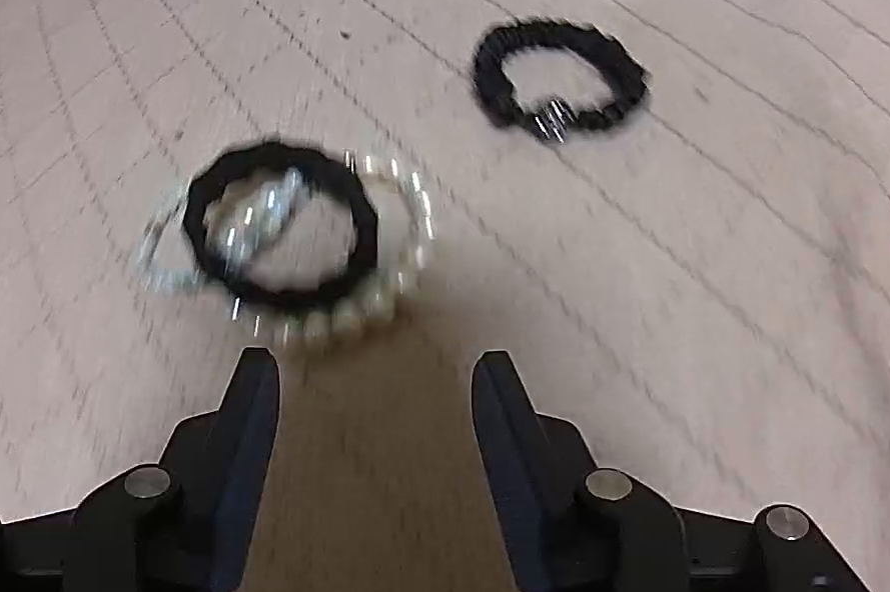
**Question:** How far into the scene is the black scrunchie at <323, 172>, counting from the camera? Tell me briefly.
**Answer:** 18.3 cm.

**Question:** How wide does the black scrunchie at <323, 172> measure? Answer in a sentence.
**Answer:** That'd be about 5.7 cm.

